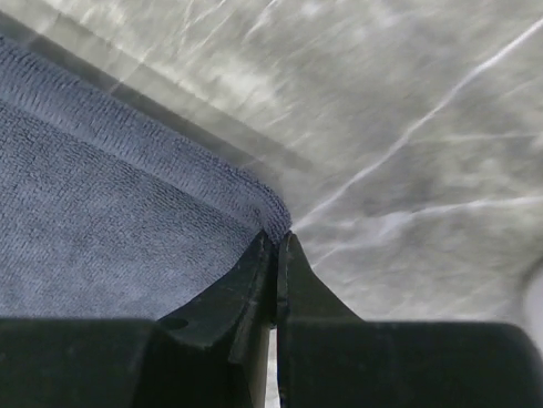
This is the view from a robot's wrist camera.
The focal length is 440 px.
[request] How much is the distance from the surface at column 254, row 248 to the surface at column 323, row 73? No need to be exact.
[reply] 58 mm
[request] How much is the distance from the surface at column 513, row 258 to the surface at column 540, row 199? No need to be exact.
[reply] 31 mm
[request] How much is the distance from the surface at column 461, row 190 to the surface at column 288, row 142? No need to be exact.
[reply] 72 mm
[request] Estimate the distance from the camera to the surface at column 313, row 40. No need to be exact.
[reply] 129 mm
[request] What's farther from the viewpoint: the surface at column 540, row 199 or the surface at column 323, row 73?
[reply] The surface at column 540, row 199
